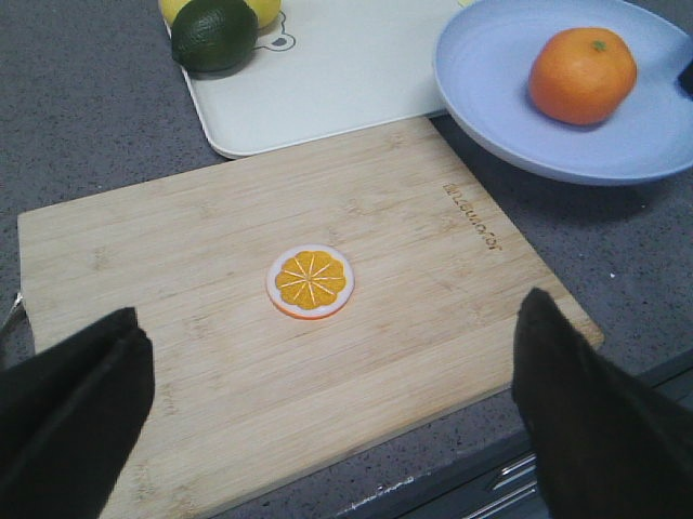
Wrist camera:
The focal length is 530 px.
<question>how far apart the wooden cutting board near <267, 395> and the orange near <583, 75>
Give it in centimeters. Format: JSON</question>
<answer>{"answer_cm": 31.2}</answer>
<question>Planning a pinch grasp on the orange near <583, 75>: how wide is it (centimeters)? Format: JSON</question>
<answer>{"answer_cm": 7.1}</answer>
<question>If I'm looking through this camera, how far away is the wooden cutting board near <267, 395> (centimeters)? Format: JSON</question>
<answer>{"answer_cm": 30.2}</answer>
